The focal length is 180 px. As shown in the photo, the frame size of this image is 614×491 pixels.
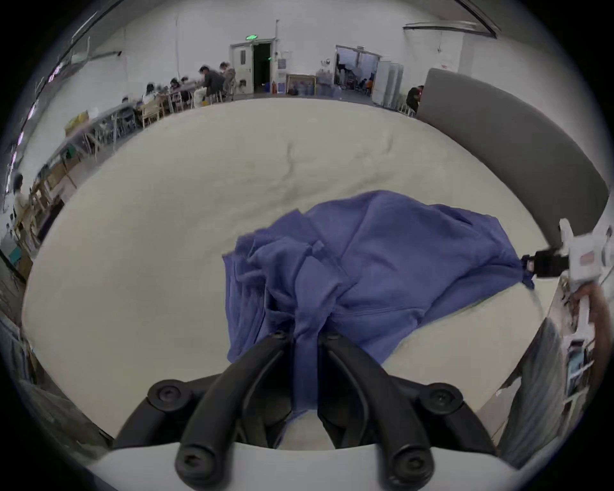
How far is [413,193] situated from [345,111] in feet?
2.147

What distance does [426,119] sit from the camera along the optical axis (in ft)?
3.198

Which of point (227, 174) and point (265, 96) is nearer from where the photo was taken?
point (227, 174)

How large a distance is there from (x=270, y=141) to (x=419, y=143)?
533 mm

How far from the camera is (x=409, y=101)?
12.021 feet

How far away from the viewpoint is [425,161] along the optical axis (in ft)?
1.284

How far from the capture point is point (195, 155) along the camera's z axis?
1.051 ft

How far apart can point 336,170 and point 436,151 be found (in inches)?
19.85

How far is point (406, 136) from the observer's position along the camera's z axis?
0.534 metres

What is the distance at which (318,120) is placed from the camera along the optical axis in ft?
1.686

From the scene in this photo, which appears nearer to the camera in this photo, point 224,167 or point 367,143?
point 224,167

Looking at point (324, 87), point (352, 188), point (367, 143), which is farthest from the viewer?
point (324, 87)

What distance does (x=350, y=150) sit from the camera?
14.15 inches

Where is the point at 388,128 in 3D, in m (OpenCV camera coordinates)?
(0.313, -0.455, 0.560)

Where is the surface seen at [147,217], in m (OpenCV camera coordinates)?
(-0.240, -0.044, 0.203)

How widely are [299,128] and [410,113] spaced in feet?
21.419

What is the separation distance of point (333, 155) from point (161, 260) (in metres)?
0.342

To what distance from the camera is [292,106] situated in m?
0.671

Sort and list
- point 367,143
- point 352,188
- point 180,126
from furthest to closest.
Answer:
point 180,126, point 367,143, point 352,188

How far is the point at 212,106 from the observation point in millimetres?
784

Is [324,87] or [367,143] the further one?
[324,87]

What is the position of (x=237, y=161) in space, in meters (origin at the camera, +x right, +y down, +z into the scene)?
(-0.130, -0.159, 0.299)

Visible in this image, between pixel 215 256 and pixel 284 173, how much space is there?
17.0 centimetres
